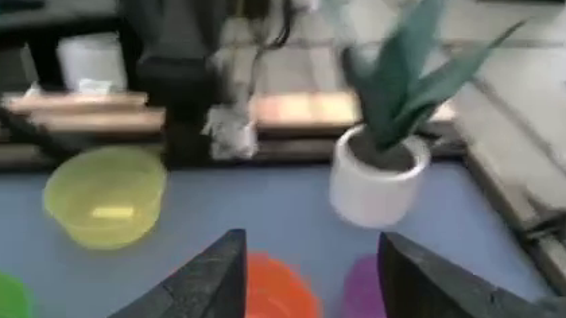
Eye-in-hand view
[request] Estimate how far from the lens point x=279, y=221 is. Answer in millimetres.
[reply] ~502 mm.
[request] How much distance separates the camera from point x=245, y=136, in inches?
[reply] ~22.0 in.
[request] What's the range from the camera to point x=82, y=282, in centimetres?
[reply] ~41.5 cm.
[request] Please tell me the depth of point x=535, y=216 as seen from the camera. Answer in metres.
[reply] ~0.514 m.
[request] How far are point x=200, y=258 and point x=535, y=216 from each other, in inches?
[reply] ~20.9 in.
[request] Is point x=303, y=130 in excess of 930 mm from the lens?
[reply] No.
